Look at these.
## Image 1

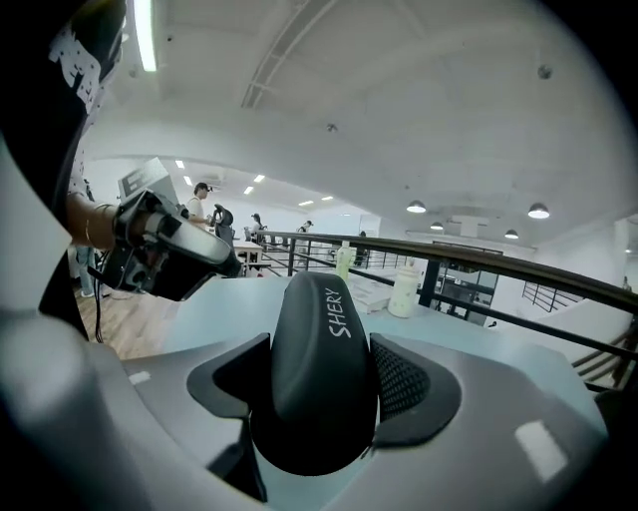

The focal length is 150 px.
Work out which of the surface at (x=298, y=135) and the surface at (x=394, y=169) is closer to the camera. The surface at (x=298, y=135)
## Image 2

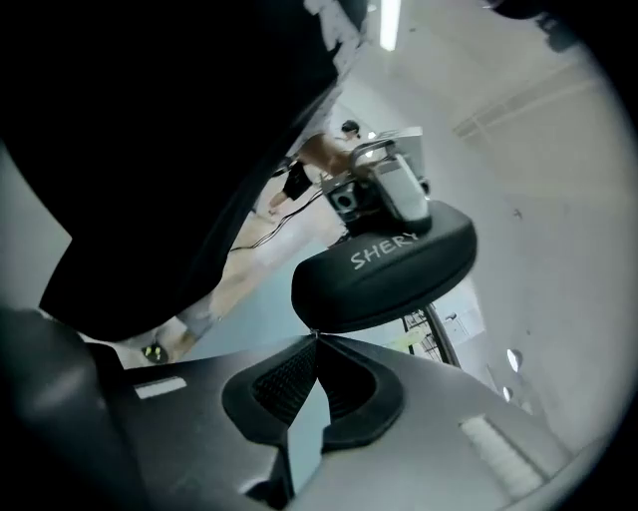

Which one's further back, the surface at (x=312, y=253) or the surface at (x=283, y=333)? The surface at (x=312, y=253)
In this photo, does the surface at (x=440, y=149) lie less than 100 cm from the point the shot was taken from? No
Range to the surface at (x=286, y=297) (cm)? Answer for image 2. Around 42 cm
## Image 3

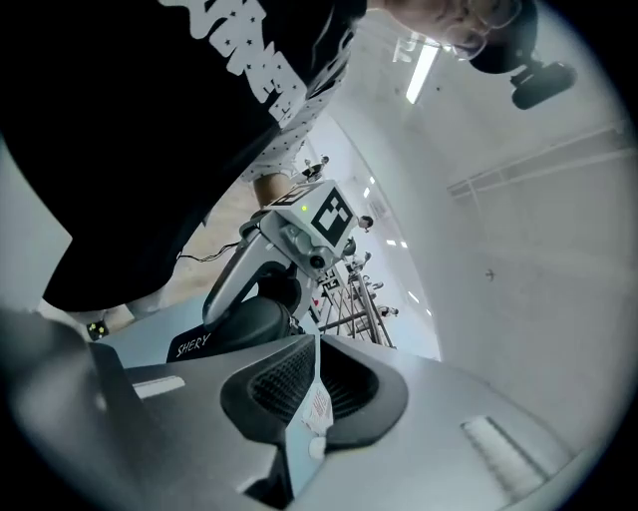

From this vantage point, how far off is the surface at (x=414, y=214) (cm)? Around 281 cm
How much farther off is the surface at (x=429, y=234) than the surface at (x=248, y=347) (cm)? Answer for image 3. Around 268 cm
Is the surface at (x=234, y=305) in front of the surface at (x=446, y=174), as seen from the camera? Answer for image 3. Yes
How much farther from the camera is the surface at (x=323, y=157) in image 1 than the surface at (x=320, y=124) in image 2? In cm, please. 309 cm
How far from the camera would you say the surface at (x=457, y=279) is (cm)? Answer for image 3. Around 265 cm
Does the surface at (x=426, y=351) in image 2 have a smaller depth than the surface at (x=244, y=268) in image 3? No
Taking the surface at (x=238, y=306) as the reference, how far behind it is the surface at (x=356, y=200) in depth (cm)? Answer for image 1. Around 397 cm
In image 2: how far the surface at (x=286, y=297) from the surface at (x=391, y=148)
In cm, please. Around 41 cm
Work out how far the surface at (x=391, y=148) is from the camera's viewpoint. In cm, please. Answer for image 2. Around 14 cm
